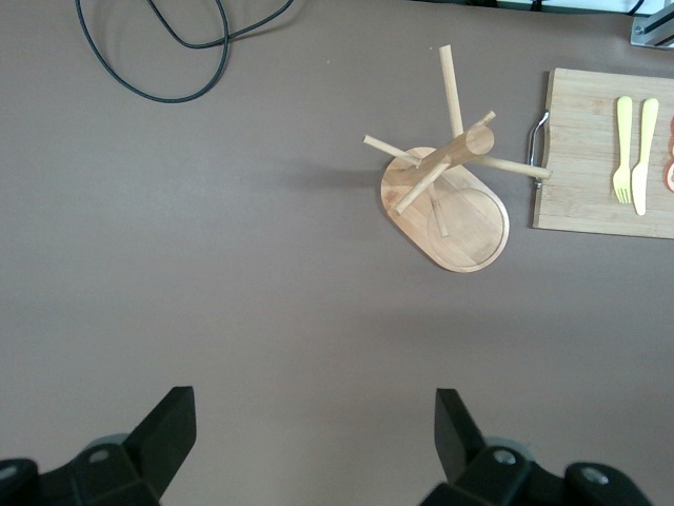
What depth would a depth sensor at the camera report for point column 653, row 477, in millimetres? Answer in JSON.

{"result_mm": 677}

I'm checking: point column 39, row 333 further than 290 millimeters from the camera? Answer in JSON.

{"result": true}

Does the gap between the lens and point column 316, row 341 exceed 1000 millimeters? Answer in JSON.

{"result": false}

